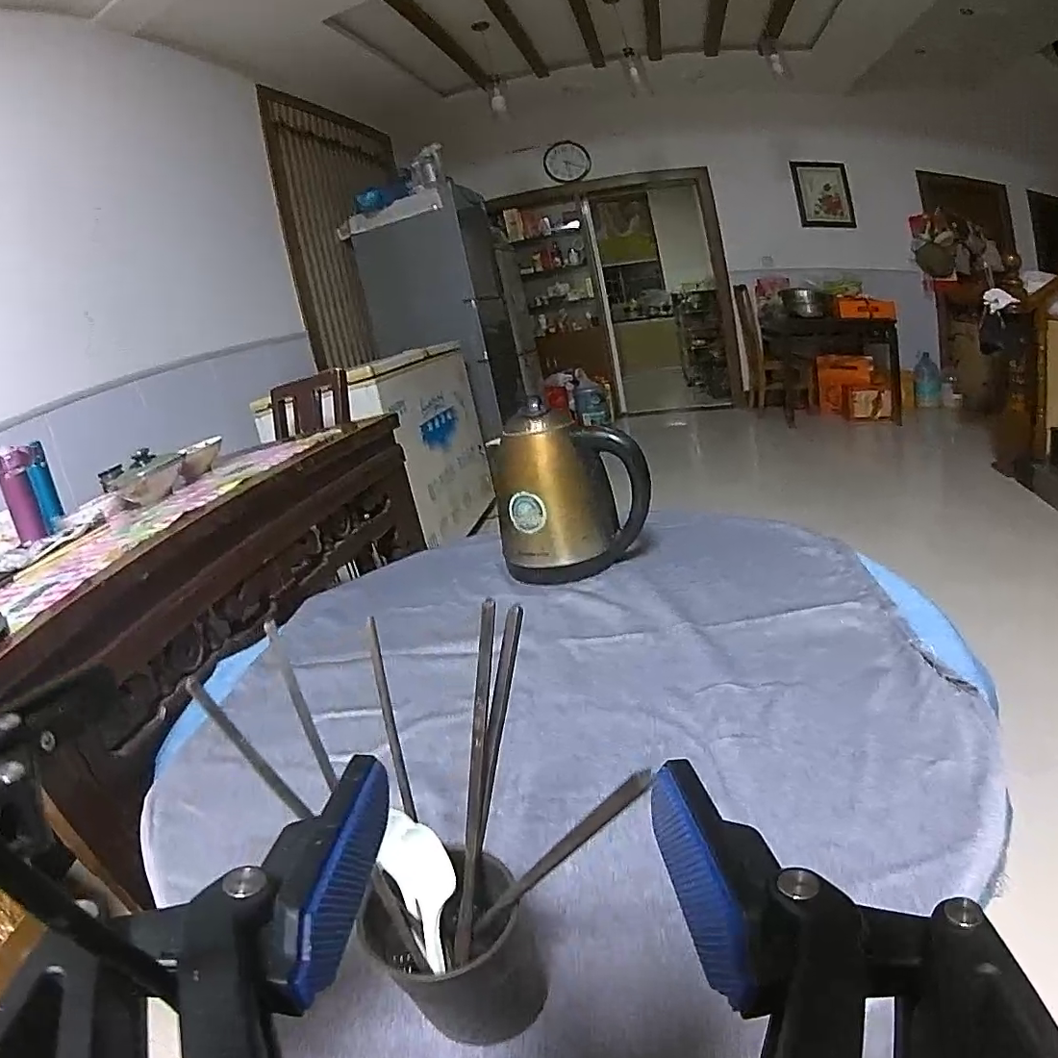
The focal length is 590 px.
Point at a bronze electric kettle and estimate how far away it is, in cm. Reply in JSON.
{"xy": [568, 508], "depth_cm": 71.9}
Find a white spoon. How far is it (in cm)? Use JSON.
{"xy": [419, 864], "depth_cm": 26.9}
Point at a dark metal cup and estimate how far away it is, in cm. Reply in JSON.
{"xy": [472, 979], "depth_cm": 24.0}
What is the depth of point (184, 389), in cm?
184.6
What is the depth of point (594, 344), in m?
4.277
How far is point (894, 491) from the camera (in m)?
2.346
